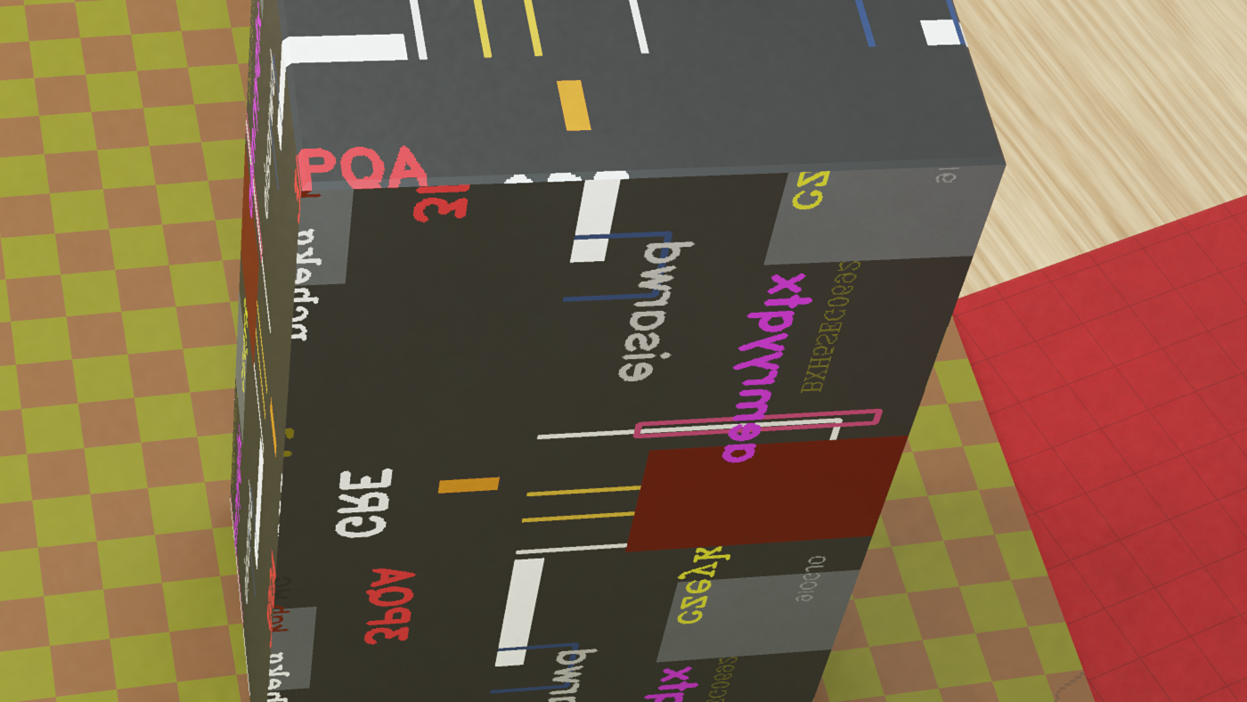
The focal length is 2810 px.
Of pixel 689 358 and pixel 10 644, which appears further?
pixel 10 644

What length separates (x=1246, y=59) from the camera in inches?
65.51

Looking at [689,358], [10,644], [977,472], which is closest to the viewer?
[689,358]

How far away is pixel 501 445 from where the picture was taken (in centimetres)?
42.1

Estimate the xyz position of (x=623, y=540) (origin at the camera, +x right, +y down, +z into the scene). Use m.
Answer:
(0.000, 0.030, 0.447)

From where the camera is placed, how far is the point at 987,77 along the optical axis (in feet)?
5.332

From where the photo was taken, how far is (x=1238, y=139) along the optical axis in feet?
5.321

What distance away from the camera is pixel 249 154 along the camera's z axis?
0.448 m

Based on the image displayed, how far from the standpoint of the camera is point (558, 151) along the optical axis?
0.377 meters

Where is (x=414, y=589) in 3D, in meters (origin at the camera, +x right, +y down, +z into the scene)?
(-0.033, 0.038, 0.449)

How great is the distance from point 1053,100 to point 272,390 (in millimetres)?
1240

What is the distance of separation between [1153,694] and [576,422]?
170mm

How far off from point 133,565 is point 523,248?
16.9cm

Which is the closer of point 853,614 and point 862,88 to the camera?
point 862,88

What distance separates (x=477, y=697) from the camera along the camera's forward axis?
1.571 feet

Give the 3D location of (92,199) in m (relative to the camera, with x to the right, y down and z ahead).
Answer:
(-0.109, -0.031, 0.577)

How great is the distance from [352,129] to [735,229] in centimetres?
5.5

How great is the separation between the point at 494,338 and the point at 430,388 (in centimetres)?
1.4

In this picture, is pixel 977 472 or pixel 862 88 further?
pixel 977 472

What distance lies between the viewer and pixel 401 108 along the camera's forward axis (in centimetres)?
37.8

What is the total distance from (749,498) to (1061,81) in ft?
4.017

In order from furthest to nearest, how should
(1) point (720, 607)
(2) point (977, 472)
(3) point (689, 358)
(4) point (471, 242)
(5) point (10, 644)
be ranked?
(2) point (977, 472), (5) point (10, 644), (1) point (720, 607), (3) point (689, 358), (4) point (471, 242)

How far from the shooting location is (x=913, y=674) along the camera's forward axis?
1.748ft
